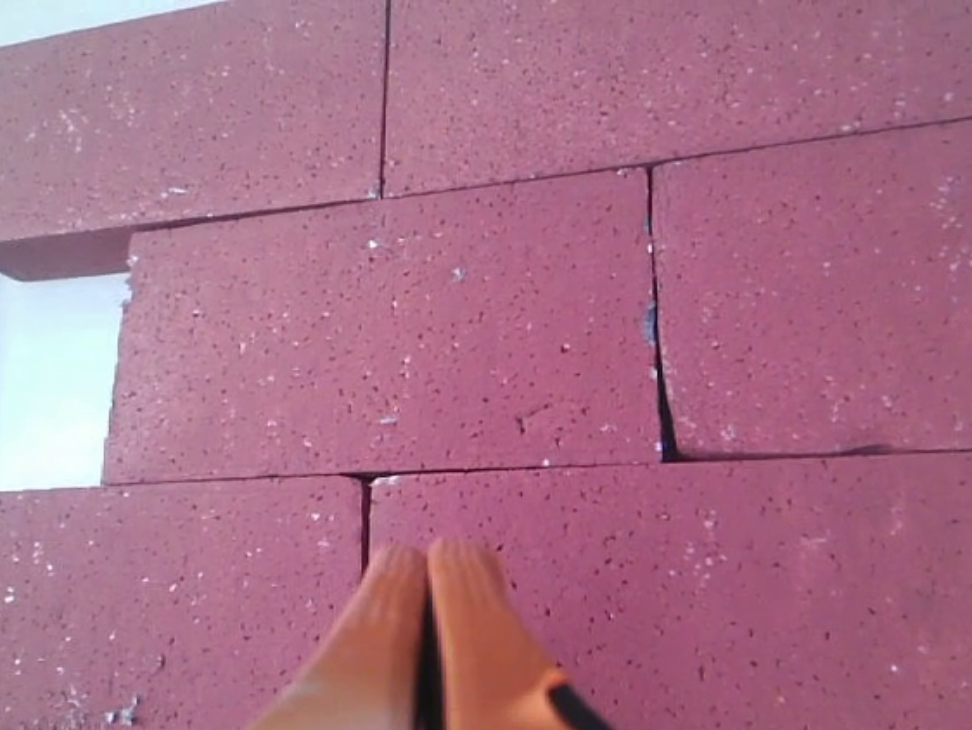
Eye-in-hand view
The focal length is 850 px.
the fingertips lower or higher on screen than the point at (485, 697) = higher
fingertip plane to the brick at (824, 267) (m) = 0.20
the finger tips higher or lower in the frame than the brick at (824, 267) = lower
